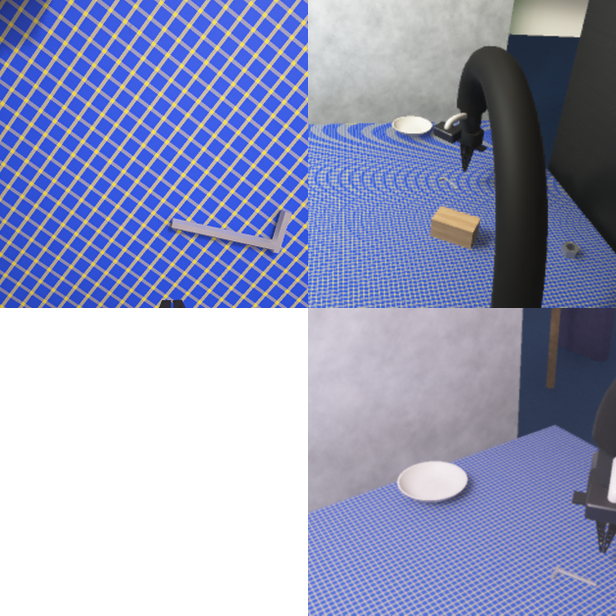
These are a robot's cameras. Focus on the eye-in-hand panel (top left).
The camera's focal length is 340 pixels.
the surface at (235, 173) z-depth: 7 inches.
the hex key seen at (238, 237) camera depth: 7 inches.
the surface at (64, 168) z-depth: 7 inches.
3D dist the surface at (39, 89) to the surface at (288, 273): 6 inches.
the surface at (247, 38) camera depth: 6 inches.
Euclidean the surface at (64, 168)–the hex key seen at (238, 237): 4 inches.
